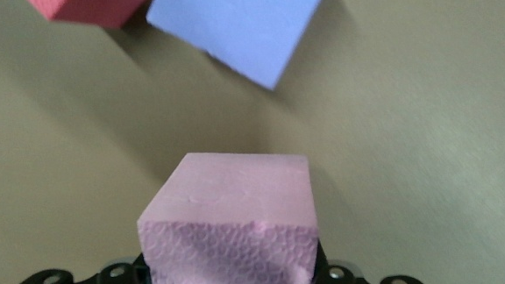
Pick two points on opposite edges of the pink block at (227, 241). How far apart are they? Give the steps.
Actual span ~ 6.0 cm
Edges: (140, 241), (316, 241)
Span in the image = 316 - 140 = 176 px
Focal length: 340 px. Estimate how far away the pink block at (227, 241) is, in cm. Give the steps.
Distance = focal length * actual span / span in the image = 340 * 6.0 / 176 = 11.6 cm
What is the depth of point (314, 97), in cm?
19.9
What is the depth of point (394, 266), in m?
0.22
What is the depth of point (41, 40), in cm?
20.7
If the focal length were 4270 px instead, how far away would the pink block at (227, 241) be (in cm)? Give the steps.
Distance = focal length * actual span / span in the image = 4270 * 6.0 / 176 = 145.6 cm
